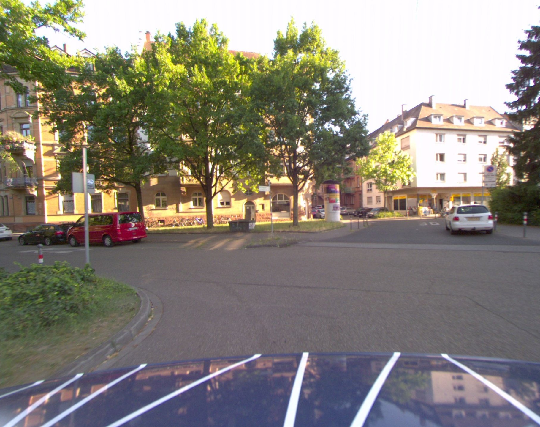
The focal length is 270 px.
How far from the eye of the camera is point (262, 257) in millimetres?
10390

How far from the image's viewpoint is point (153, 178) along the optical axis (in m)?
31.7

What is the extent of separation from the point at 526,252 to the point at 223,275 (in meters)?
9.54

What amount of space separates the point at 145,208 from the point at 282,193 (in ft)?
50.4

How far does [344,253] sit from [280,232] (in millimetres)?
8312

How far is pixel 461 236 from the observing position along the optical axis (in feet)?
36.6

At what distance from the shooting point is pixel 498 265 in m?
6.32

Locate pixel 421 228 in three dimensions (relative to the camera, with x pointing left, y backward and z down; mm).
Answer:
(-9485, -15713, 929)

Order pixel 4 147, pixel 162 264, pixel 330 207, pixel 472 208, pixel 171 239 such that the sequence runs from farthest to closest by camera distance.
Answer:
pixel 4 147, pixel 330 207, pixel 171 239, pixel 472 208, pixel 162 264

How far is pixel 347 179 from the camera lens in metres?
60.6

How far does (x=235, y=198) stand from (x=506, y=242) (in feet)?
89.4

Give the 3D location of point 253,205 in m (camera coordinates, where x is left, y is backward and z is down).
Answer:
(1.76, -33.34, -0.91)

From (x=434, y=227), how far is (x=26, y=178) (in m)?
37.0

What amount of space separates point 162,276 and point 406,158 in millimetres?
34215

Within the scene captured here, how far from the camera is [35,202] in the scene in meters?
33.4

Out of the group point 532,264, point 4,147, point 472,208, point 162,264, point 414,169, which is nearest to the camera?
point 532,264

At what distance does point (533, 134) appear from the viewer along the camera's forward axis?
13.9 meters

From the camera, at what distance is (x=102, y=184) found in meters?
27.6

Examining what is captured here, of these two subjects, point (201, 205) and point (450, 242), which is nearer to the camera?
point (450, 242)

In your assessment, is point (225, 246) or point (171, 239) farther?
point (171, 239)

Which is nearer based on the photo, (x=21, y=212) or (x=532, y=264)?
(x=532, y=264)

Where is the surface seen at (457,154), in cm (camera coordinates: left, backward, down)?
(-2701, -3574, -854)

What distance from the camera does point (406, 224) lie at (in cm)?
2036
